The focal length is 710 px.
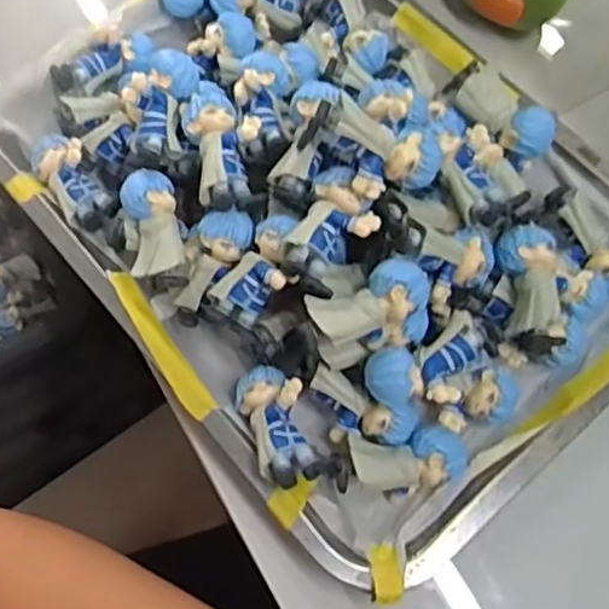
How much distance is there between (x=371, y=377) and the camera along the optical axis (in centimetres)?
33.7

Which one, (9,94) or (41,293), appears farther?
(41,293)

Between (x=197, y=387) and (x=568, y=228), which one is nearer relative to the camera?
(x=197, y=387)

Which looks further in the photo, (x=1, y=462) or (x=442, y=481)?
(x=1, y=462)

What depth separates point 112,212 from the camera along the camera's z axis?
38.1 cm

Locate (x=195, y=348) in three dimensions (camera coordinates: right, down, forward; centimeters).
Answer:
(-5.9, 2.4, 38.2)

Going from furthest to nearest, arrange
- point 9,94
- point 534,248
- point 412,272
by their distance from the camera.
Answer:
point 9,94 → point 534,248 → point 412,272

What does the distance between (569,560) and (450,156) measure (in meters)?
0.368

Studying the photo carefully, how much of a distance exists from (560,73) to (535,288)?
0.179 meters

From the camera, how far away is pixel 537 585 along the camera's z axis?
605 mm

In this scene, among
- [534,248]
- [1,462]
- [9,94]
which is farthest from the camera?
[1,462]

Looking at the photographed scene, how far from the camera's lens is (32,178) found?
38.1 cm

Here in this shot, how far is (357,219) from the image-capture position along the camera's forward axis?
0.331 meters

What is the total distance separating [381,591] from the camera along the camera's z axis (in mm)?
324

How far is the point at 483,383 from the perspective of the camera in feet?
1.190

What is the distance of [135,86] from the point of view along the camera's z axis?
35.0 cm

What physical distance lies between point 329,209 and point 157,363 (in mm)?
114

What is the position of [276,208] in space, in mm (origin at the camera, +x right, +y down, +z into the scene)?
(-15, -48, 358)

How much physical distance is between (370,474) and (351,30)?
0.841 ft

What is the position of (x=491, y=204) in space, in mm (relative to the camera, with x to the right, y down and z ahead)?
(87, -47, 351)

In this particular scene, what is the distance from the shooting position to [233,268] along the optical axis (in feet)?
1.142

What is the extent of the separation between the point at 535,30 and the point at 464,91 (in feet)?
0.361
